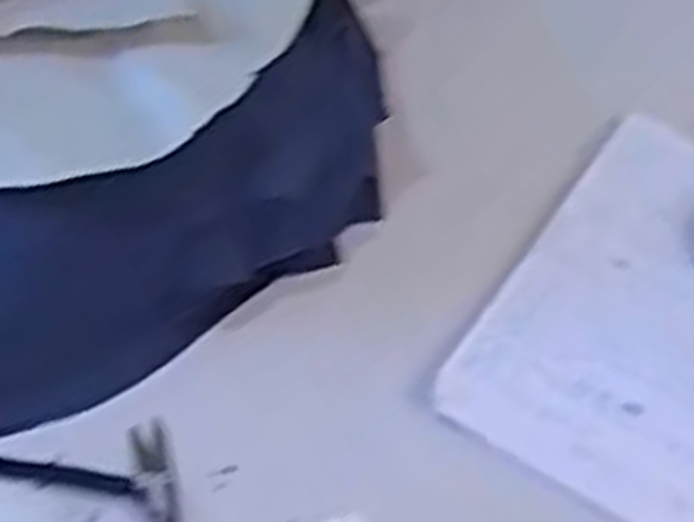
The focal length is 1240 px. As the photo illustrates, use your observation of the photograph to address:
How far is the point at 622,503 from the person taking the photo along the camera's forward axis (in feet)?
2.493

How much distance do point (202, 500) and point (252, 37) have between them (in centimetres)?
30.7

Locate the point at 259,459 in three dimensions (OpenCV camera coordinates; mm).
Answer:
(-55, 125, 785)

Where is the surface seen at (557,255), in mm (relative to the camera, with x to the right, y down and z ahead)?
(148, -4, 875)

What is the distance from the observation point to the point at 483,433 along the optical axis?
791 mm

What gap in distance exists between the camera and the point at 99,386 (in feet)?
2.698

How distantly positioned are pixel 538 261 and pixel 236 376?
0.745 feet

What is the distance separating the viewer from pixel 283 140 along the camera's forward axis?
81.6cm

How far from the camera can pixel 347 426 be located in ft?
2.614

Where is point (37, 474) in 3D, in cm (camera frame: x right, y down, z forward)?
(-19.2, 13.2, 77.3)

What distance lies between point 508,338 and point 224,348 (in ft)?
0.626

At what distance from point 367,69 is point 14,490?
15.27 inches

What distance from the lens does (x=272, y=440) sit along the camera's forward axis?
2.597 feet

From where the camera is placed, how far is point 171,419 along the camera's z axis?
799 millimetres

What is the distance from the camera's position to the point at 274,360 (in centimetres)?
82.5

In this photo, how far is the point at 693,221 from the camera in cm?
89.5

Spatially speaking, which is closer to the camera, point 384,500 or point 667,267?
point 384,500

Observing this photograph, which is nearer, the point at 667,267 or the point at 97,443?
the point at 97,443

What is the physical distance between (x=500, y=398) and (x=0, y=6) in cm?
43.6

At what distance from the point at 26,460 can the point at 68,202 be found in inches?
6.44
